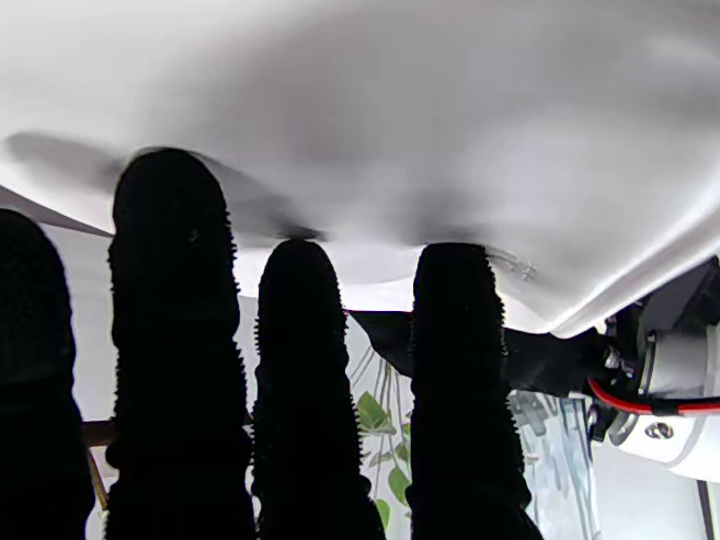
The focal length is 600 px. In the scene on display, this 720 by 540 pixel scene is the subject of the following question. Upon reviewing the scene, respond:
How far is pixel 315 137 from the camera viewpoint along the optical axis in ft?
0.33

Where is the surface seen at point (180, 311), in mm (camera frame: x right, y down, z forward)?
(-27, 6, 87)

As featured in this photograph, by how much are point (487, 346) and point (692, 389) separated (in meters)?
0.21

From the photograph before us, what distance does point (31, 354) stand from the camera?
0.08 m

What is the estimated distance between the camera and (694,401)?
0.948ft

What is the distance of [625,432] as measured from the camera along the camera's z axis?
1.002ft

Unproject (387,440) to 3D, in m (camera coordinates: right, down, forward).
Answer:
(0.043, 0.304, 1.094)

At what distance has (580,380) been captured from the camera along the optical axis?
31.1 cm

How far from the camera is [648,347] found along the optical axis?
0.29m

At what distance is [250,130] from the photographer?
0.324 feet

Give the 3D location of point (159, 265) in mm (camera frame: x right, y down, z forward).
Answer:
(-30, -1, 87)

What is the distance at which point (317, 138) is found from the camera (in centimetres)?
10.0

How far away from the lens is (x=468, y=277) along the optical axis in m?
0.12
